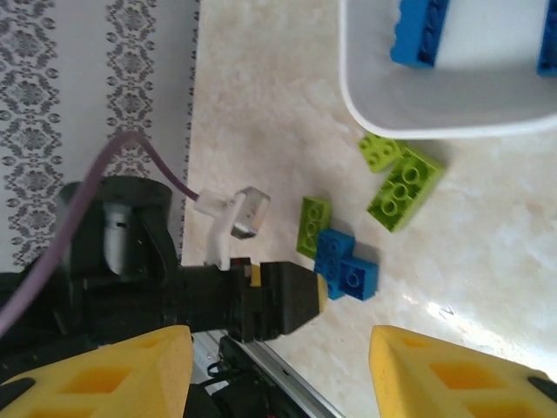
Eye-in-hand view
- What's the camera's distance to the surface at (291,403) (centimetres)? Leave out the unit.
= 43.3
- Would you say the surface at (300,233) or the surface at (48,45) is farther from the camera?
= surface at (48,45)
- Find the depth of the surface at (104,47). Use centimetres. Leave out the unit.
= 48.7
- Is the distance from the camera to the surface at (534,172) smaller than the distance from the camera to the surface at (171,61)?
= Yep.
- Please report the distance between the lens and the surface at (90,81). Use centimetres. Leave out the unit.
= 49.0
